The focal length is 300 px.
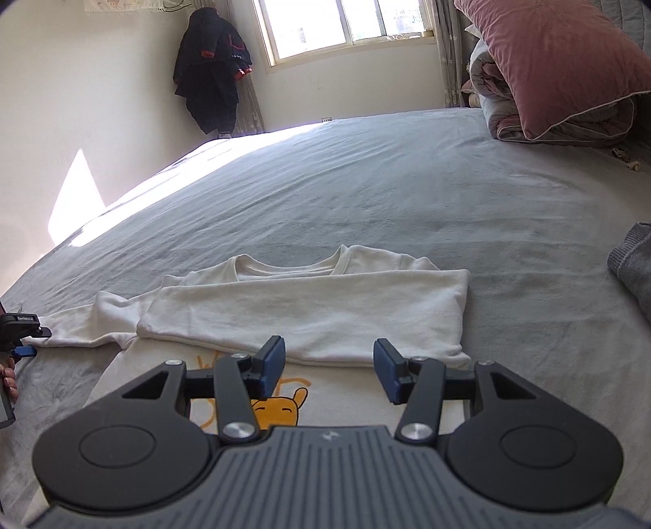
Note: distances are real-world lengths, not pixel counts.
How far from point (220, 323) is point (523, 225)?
0.369 metres

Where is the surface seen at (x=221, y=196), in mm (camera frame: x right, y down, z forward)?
(-254, -174, 675)

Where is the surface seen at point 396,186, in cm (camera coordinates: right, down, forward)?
(11.7, -14.1, 49.3)

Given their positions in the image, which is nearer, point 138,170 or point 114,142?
point 114,142

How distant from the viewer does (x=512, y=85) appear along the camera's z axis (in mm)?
498

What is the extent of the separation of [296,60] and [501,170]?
2305mm

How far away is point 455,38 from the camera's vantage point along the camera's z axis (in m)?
1.488

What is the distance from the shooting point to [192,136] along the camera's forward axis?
2167 mm

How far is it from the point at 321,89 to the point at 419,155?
77.94 inches

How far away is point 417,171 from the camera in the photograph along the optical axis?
53.5 centimetres

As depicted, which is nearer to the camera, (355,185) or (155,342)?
(155,342)

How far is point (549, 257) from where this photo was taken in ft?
0.868

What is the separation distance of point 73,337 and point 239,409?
1.497ft

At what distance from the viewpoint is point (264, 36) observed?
1.980 metres

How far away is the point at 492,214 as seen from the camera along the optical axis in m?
0.357

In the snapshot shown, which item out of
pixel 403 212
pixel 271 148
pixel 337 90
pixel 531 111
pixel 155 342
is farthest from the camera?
pixel 337 90

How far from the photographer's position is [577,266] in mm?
241

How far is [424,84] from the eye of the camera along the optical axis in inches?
74.08

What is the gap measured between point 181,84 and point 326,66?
118.3 centimetres

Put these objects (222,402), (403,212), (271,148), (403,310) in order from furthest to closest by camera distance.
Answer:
(271,148) → (403,212) → (403,310) → (222,402)

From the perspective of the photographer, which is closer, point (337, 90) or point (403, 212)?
point (403, 212)

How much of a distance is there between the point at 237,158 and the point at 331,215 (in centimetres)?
79.0

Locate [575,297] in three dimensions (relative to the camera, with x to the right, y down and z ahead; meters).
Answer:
(0.232, 0.026, 0.213)
